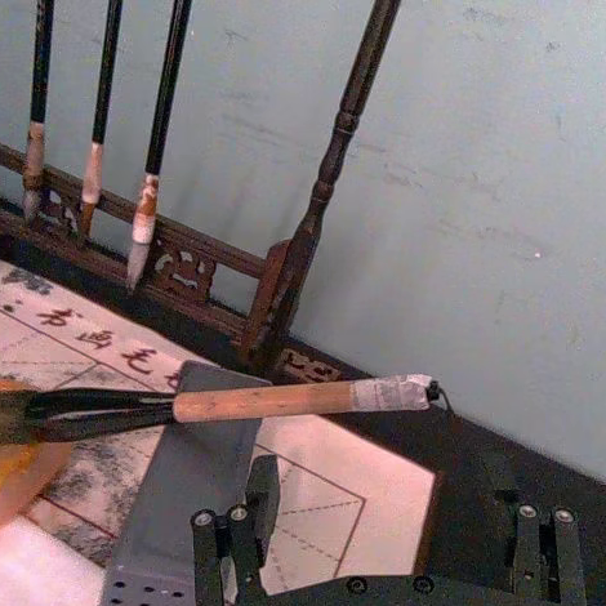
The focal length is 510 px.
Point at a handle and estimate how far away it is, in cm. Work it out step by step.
Position in the image: (395, 392)
Opposite edges: (174, 405), (426, 391)
Apparent span = √((426 - 174)² + (405 - 391)²) = 252 px
Real span ≈ 11.1 cm
Distance = focal length × real span / apparent span = 510 × 11.1 / 252 = 22.5 cm
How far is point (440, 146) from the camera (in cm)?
37.4
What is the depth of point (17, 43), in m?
0.443
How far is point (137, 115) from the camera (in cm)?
43.6
